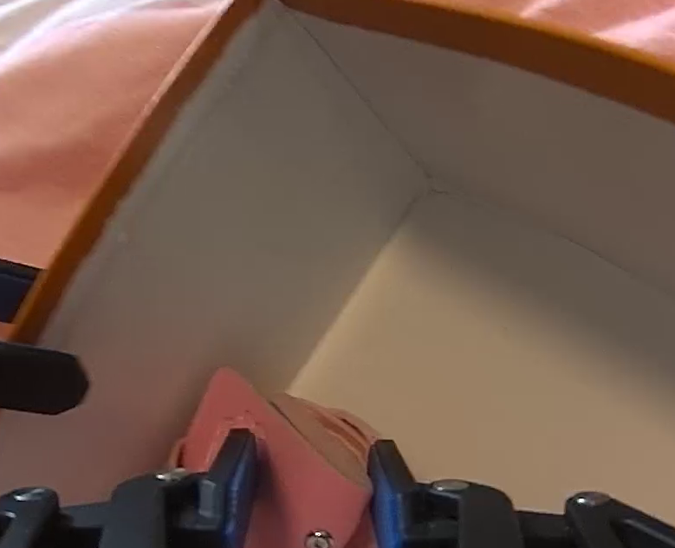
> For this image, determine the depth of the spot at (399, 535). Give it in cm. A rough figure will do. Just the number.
10
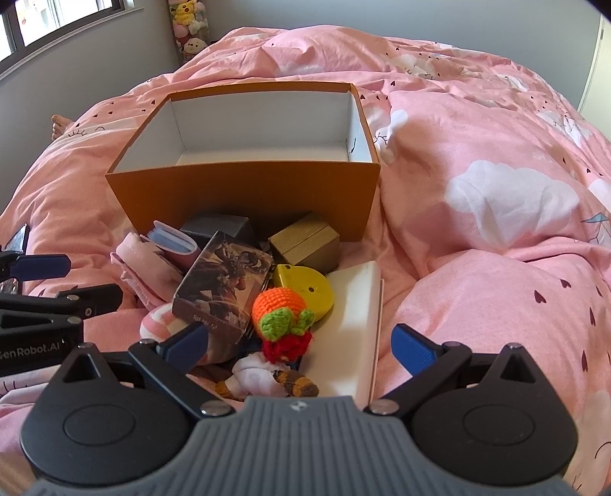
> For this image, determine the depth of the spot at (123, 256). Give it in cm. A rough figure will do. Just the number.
22
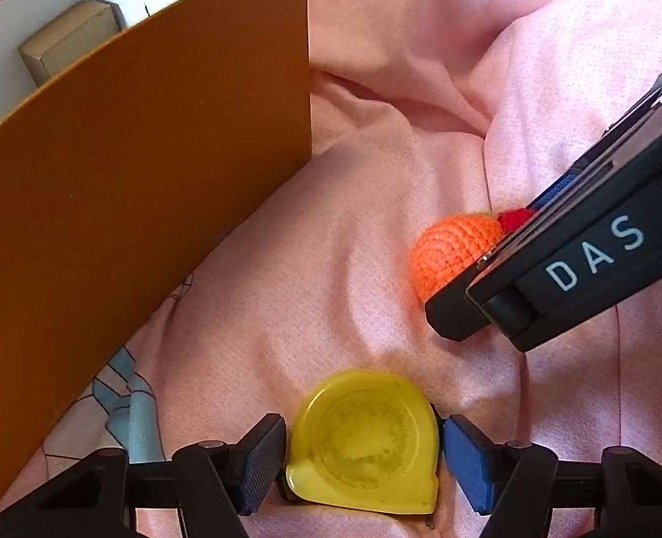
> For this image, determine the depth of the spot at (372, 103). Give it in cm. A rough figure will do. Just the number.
23
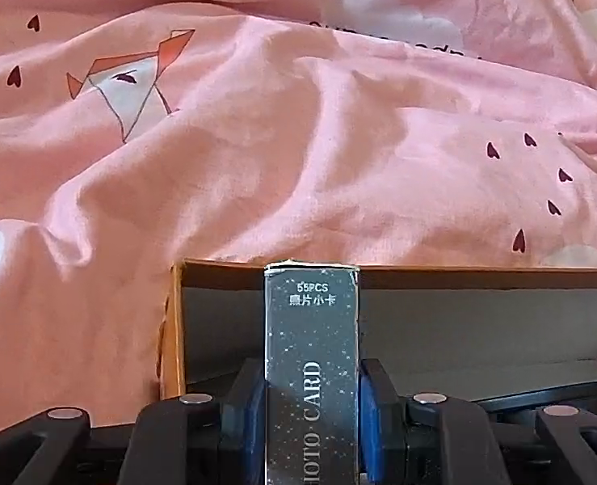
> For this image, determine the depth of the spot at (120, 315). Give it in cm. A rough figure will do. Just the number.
30
